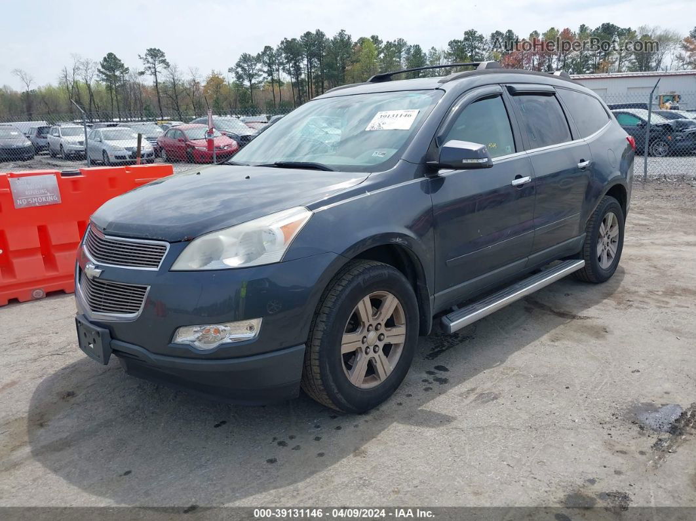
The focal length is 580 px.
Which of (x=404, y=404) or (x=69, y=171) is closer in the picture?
(x=404, y=404)

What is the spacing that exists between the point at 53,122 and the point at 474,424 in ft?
96.5

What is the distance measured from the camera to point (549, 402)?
328 cm

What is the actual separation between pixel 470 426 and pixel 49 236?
4525 mm

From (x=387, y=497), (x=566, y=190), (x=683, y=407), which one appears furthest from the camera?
(x=566, y=190)

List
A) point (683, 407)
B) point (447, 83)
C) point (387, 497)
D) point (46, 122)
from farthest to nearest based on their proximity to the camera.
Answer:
point (46, 122)
point (447, 83)
point (683, 407)
point (387, 497)

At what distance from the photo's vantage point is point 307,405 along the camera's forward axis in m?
3.32

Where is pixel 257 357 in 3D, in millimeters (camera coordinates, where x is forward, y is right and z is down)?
(2713, -423, 455)

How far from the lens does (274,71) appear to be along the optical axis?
72.5m

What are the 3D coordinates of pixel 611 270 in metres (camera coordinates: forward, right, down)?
(5.55, 2.53, 0.09)

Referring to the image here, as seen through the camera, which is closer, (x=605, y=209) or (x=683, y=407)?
(x=683, y=407)

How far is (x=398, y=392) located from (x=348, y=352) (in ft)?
1.85

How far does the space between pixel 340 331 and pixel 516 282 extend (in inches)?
84.5

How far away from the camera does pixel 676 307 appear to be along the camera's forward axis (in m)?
4.79

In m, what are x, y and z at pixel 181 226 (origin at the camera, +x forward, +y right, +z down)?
(2.85, -0.82, -0.17)

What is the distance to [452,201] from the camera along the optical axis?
3.52m

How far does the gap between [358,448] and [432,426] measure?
1.43ft

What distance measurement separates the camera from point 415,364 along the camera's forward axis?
151 inches

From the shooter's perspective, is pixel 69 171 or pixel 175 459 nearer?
pixel 175 459

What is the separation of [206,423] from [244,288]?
98 cm

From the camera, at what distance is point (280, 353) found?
9.01ft

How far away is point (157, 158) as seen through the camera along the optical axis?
21.8m

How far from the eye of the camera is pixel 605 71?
234ft
